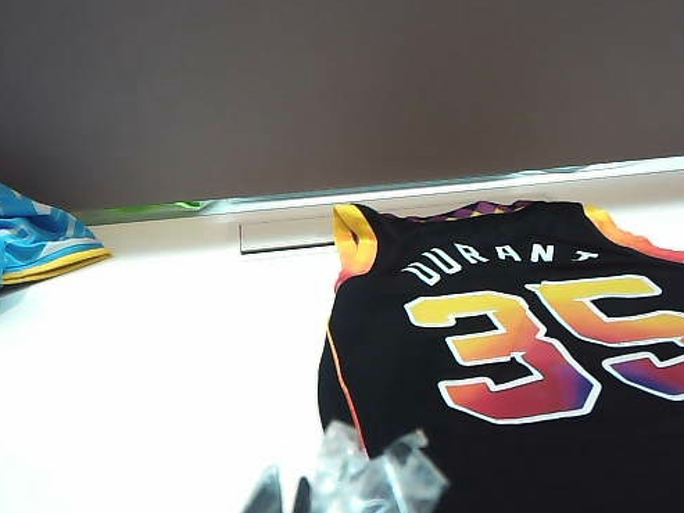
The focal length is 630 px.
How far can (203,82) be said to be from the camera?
688mm

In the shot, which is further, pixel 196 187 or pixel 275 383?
pixel 196 187

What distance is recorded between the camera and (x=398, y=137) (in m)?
0.75

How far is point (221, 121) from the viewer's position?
0.71 meters

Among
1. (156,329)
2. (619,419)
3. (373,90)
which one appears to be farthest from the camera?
(373,90)

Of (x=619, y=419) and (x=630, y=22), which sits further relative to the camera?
(x=630, y=22)

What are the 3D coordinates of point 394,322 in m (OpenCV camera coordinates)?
(0.042, 0.052, 0.495)

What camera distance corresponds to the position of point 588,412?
377 mm

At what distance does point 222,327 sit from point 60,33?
0.37 meters

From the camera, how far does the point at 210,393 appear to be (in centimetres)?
42.6

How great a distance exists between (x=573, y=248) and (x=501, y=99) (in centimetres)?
22.9

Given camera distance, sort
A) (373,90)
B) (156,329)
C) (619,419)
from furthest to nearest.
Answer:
1. (373,90)
2. (156,329)
3. (619,419)

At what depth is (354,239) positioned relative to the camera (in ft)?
2.14

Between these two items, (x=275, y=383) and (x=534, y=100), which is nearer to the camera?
(x=275, y=383)

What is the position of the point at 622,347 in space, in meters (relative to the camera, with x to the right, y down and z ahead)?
(0.198, 0.064, 0.447)

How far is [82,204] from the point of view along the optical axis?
0.73 meters

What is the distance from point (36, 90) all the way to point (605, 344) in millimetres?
601

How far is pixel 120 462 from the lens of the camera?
36.9cm

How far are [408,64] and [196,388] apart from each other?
453 mm

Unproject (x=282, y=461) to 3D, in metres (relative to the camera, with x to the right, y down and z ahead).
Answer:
(-0.034, 0.117, 0.364)

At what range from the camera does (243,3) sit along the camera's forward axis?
2.166ft

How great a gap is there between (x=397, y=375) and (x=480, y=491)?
0.11 m

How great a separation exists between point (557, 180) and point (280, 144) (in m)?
0.36
